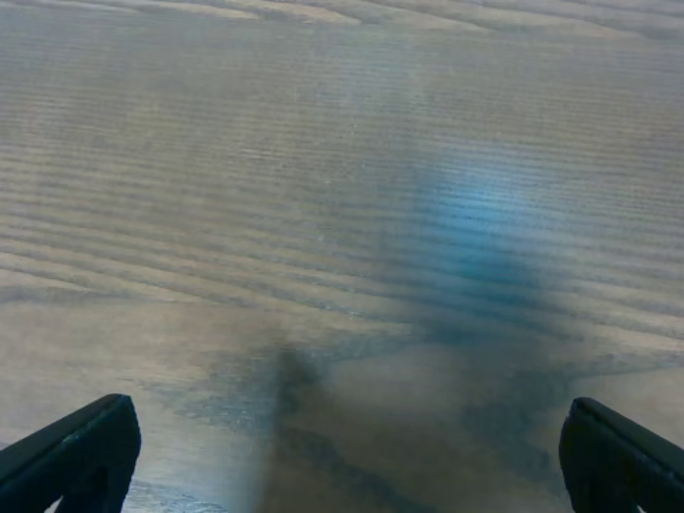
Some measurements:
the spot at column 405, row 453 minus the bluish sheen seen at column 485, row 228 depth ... -40 mm
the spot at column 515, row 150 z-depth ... 223 mm
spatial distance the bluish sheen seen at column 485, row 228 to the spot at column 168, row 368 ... 144 mm
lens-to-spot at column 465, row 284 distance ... 192 mm
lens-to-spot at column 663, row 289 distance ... 187 mm
